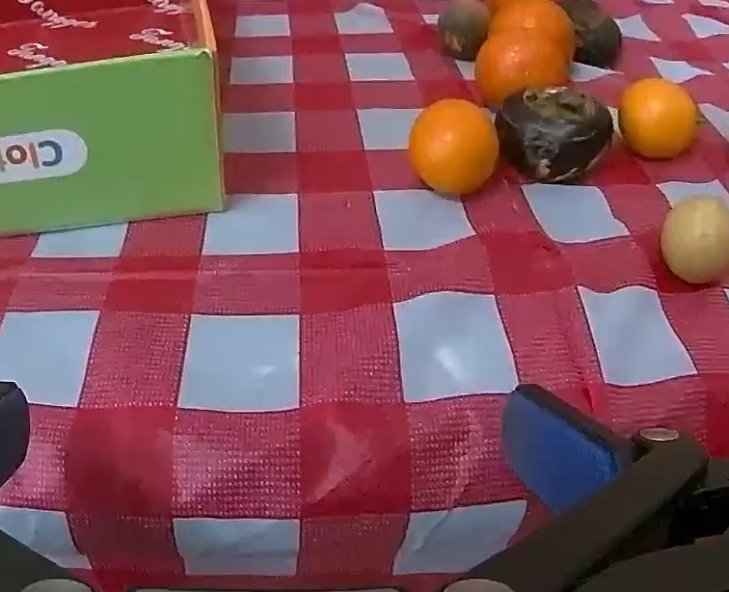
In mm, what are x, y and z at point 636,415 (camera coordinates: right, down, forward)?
(71, 32, 176)

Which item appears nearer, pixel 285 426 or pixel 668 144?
pixel 285 426

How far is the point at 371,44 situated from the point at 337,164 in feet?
0.40

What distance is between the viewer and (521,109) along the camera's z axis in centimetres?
25.4

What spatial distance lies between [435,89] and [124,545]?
236 mm

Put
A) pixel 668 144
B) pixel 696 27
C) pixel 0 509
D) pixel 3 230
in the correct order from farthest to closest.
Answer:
1. pixel 696 27
2. pixel 668 144
3. pixel 3 230
4. pixel 0 509

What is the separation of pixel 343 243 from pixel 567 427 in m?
0.12

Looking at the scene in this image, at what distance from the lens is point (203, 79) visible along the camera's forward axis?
0.20 m

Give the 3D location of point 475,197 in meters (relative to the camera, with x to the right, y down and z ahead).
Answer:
(0.039, -0.034, 0.248)

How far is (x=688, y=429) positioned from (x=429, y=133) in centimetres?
12.5

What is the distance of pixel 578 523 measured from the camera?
78 millimetres

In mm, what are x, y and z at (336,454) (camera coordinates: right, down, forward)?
(-6, 38, 168)

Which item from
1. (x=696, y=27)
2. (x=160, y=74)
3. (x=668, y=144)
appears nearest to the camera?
(x=160, y=74)

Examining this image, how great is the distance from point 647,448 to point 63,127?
18.0cm

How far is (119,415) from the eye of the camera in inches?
6.68

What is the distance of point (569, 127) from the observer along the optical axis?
0.808ft

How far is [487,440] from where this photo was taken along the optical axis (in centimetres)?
17.2

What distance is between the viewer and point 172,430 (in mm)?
168

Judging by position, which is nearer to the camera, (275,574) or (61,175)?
(275,574)

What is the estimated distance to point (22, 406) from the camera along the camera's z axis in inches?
4.82

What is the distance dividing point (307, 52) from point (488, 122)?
0.468 ft

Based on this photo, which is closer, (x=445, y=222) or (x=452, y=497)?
(x=452, y=497)

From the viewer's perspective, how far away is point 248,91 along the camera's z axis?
0.31m
